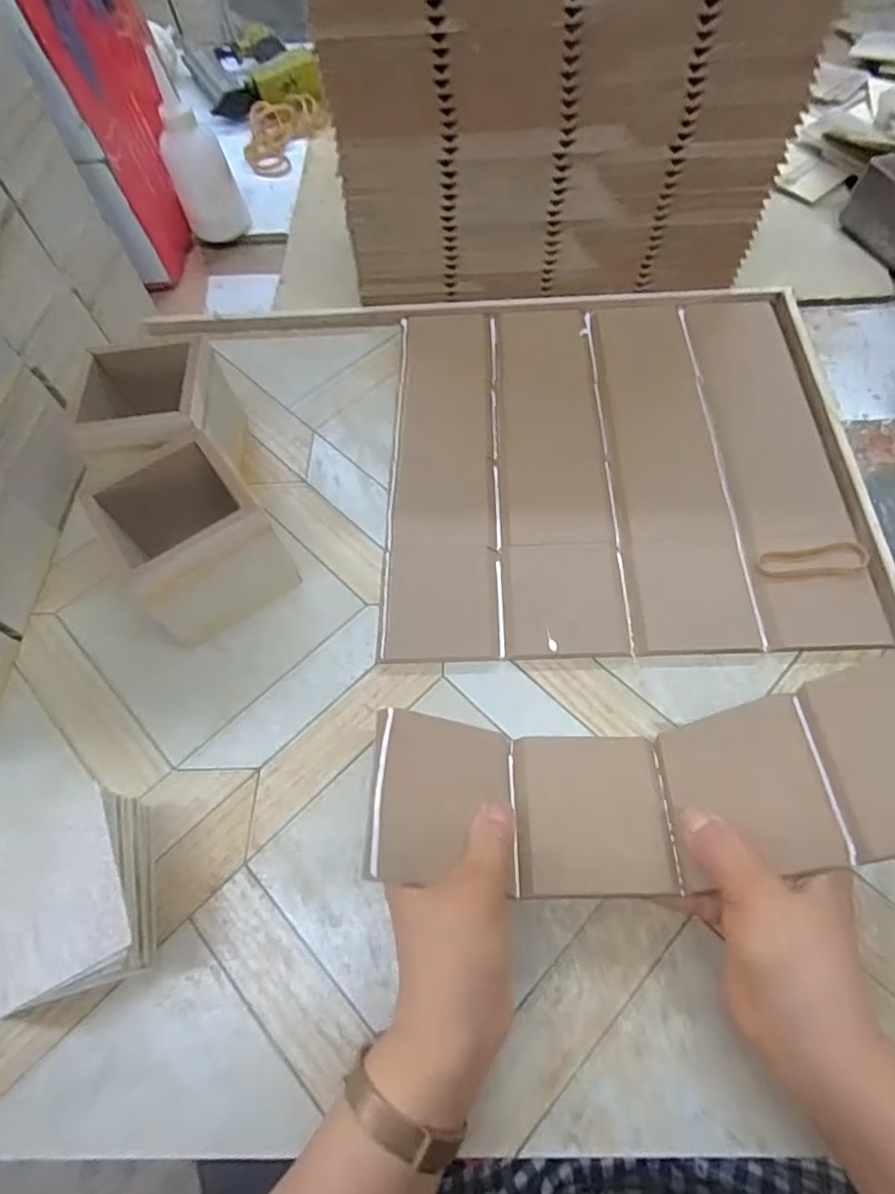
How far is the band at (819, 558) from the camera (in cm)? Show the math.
Edges: (756, 569), (867, 555)
Physical size ≈ 7.7 cm
Size in the image = √((867 - 756)² + (569 - 555)²) = 112 px
Focal length ≈ 610 px
Depth = focal length × physical size / size in the image = 610 × 7.7 / 112 = 41.9 cm
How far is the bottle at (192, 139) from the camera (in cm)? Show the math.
Edges: (151, 45), (230, 245)
Physical size ≈ 21.3 cm
Size in the image = √((230 - 151)² + (245 - 45)²) = 215 px
Depth = focal length × physical size / size in the image = 610 × 21.3 / 215 = 60.4 cm
